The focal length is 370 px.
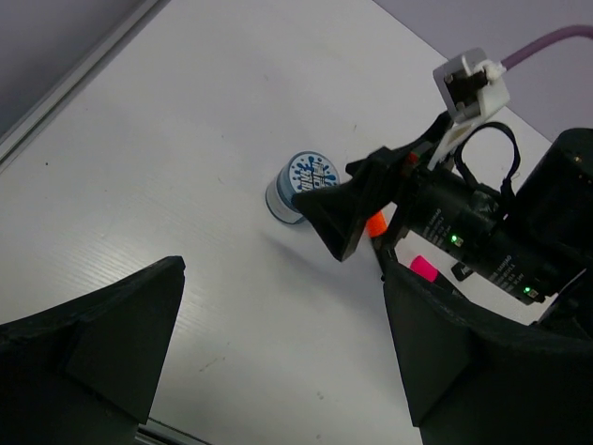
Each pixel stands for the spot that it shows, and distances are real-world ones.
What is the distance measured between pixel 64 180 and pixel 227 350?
0.774 feet

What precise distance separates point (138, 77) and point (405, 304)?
423 mm

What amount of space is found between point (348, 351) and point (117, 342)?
368mm

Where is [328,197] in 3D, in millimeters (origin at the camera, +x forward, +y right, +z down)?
(298, 26, -20)

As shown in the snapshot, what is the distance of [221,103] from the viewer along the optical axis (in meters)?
0.458

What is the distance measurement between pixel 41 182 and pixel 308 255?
0.941ft

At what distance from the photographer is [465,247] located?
10.51 inches

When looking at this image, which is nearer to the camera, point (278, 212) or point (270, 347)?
point (270, 347)

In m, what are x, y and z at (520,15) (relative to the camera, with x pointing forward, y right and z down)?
(0.573, 0.350, -0.323)

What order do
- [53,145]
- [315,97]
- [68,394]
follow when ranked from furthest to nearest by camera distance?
[315,97] → [53,145] → [68,394]

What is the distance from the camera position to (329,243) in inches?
12.44

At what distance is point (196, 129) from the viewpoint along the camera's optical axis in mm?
435

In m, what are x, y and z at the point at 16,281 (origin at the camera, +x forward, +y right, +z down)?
(0.324, -0.250, 0.052)

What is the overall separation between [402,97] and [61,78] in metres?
0.470

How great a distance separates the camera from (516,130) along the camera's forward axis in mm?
691

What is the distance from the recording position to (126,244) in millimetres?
368

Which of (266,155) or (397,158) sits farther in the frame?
(266,155)

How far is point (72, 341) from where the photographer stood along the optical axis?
7.7 cm

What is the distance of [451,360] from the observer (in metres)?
0.083

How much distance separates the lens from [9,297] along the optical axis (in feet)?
1.046

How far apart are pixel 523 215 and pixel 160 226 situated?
12.80 inches

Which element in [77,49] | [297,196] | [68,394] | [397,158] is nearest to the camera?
[68,394]

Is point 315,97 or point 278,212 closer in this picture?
point 278,212
